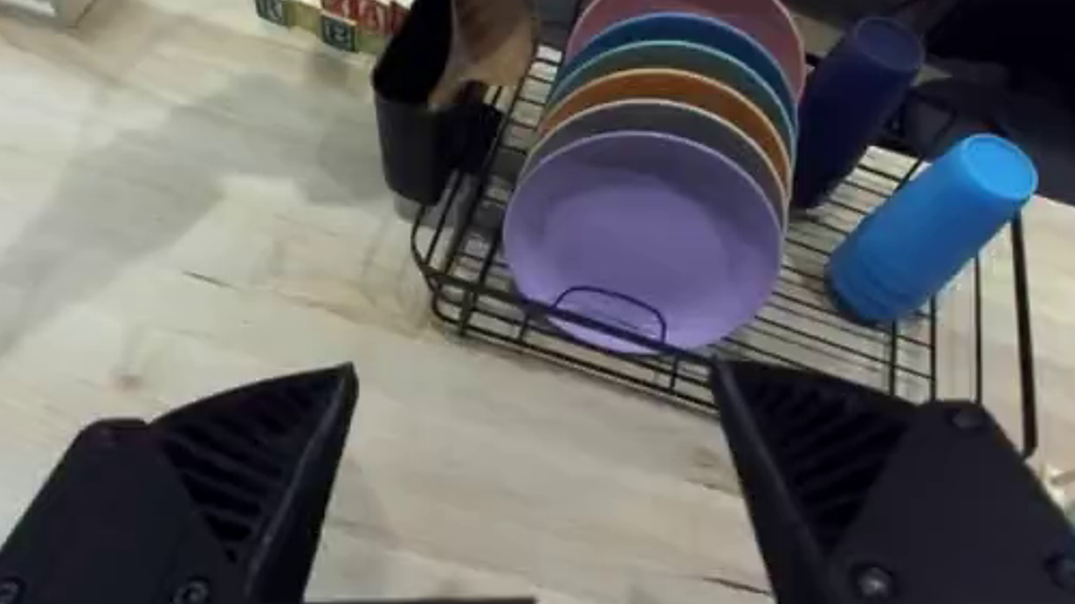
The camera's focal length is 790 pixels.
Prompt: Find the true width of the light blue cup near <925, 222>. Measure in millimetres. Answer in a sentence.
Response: A gripper closing on the light blue cup near <925, 222> needs an opening of about 66 mm.

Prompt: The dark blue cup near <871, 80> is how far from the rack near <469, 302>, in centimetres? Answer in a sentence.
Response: In the real scene, the rack near <469, 302> and the dark blue cup near <871, 80> are separated by 30.8 cm, point to point.

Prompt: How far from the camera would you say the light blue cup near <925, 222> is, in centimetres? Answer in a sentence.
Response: The light blue cup near <925, 222> has a depth from the camera of 51.5 cm.

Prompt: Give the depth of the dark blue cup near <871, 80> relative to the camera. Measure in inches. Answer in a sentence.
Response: The estimated depth of the dark blue cup near <871, 80> from the camera is 20.7 in.

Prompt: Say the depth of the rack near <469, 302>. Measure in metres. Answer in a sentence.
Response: The distance from the camera to the rack near <469, 302> is 0.542 m.

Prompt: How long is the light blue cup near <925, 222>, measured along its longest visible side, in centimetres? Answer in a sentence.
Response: The longest measurement of the light blue cup near <925, 222> is around 16.0 cm.

